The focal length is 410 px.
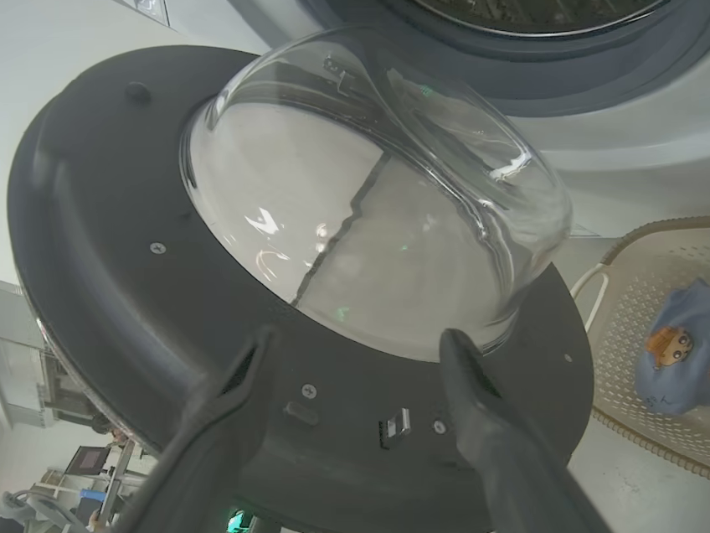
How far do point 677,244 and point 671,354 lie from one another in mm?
129

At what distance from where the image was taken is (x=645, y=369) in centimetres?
46.5

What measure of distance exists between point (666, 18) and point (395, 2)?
255 millimetres

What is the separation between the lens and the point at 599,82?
0.369 meters

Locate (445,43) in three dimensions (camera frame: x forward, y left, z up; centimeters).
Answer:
(47.2, -9.7, 24.1)

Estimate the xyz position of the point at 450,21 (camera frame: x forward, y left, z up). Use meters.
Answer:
(0.476, -0.104, 0.267)

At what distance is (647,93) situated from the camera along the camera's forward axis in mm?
348

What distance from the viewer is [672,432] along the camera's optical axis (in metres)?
0.441

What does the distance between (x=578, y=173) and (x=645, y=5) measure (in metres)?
0.166

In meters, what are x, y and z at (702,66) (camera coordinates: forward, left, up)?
(0.300, -0.246, 0.142)

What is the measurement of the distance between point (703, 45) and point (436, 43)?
255mm

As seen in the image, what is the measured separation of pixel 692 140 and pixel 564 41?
0.158 meters

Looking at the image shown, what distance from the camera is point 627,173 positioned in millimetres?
440

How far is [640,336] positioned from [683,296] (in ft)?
0.337

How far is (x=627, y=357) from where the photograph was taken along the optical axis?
52.0cm

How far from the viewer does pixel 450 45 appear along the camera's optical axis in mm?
471

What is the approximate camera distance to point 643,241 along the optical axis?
0.491m

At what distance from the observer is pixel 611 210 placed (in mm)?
548

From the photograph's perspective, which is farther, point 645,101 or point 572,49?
point 572,49
